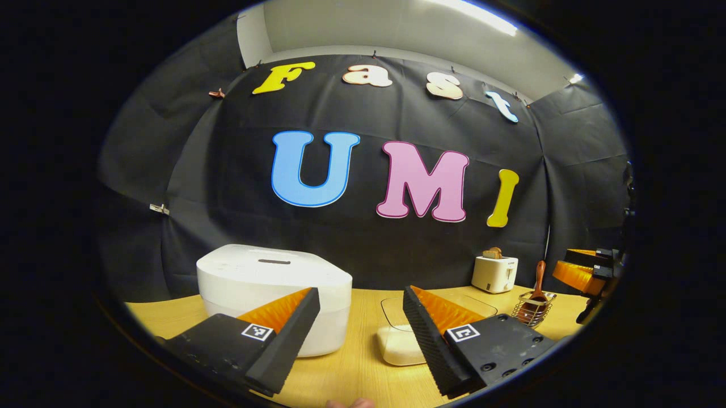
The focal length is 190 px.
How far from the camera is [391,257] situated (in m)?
0.639

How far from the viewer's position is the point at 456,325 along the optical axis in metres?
0.072

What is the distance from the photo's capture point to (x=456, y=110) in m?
0.626

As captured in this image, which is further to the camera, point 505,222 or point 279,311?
point 505,222

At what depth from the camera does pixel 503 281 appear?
460 mm

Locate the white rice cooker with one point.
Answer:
[272, 283]

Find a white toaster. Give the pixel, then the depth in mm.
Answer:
[494,272], 496 mm

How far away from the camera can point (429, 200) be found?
2.000ft

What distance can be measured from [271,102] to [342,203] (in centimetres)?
65.4

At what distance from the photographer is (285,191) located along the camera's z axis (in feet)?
1.976

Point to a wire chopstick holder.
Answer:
[533,309]

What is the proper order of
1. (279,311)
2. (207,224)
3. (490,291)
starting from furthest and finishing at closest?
(207,224) > (490,291) > (279,311)

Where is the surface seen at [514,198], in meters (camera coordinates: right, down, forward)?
(0.677, -0.048, 0.601)

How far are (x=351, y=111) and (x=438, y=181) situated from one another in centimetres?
46.6

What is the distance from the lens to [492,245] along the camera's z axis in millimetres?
633

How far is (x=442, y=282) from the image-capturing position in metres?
0.646

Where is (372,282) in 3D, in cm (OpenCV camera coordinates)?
(3.5, 32.5, 64.2)

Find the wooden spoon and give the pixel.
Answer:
(538, 278)

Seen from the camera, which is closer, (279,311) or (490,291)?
(279,311)

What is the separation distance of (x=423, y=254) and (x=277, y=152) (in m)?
0.711

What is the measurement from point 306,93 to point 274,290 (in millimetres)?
874
